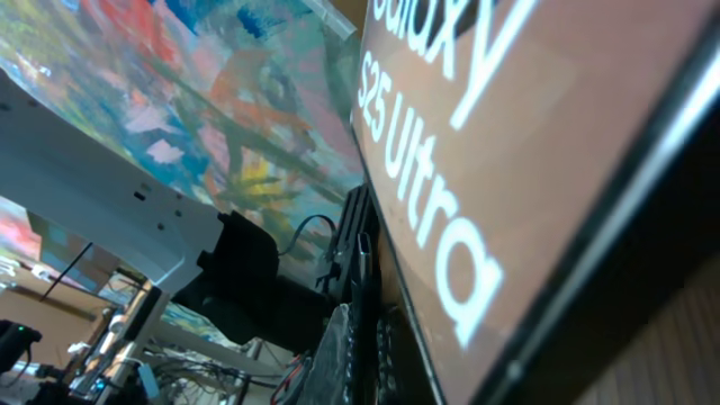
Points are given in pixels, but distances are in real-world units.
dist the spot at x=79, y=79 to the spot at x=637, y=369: 132 centimetres
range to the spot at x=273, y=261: 32 centimetres
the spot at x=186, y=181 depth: 130 centimetres
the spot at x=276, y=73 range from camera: 85 centimetres
